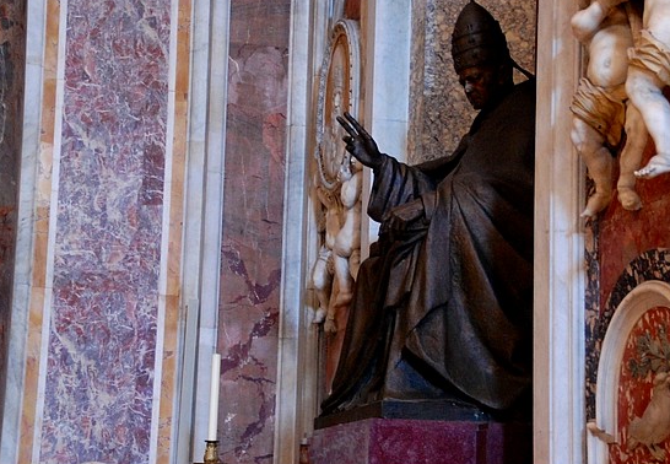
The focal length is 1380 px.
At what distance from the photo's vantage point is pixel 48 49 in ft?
34.2

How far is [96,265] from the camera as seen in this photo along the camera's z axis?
400 inches

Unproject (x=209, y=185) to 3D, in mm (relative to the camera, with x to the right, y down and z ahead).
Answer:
(-939, -344, 10319)

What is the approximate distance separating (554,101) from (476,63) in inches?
45.8

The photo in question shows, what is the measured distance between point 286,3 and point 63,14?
1704 millimetres

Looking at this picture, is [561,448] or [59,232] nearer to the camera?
[561,448]

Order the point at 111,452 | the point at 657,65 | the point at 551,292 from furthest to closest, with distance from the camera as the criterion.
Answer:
the point at 111,452, the point at 551,292, the point at 657,65

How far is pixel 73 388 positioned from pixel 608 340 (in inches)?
232

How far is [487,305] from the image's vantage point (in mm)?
5665

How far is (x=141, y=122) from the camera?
10.5 m

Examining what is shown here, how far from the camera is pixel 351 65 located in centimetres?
884

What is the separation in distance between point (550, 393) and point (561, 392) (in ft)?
0.14

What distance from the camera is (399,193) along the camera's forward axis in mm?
6437

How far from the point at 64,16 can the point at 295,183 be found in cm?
218

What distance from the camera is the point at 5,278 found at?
33.0 ft

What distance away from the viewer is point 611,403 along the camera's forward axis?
4.85m

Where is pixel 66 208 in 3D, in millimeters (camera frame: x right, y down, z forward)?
(-1982, -177, 10217)

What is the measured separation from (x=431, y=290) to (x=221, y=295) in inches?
181

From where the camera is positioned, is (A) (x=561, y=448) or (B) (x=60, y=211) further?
(B) (x=60, y=211)

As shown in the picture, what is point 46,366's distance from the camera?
9.97 metres

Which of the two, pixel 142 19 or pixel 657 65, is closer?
pixel 657 65

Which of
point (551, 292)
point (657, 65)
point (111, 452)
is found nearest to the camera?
point (657, 65)

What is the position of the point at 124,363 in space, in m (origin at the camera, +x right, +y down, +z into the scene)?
(-1.54, 0.96, 10.09)
